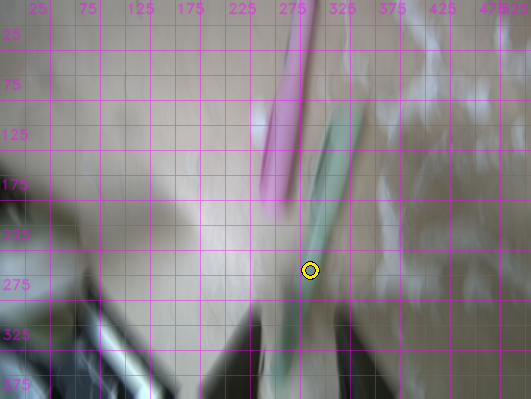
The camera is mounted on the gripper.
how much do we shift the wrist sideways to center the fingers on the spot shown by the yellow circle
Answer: Right by 0.006m.
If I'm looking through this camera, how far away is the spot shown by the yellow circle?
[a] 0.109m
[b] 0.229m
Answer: a
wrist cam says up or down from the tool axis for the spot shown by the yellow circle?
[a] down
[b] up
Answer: b
